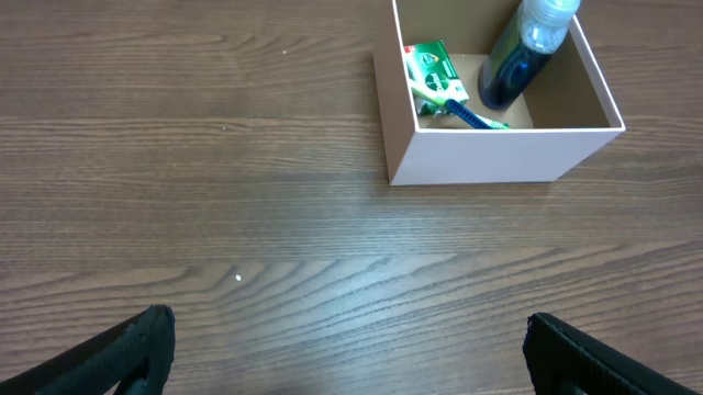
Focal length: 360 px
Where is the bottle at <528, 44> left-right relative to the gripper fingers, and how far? right 16.8 centimeters
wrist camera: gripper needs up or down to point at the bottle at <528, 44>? up
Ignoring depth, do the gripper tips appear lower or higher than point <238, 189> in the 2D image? lower
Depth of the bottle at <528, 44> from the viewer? 33.8 centimeters
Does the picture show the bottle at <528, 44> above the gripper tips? yes
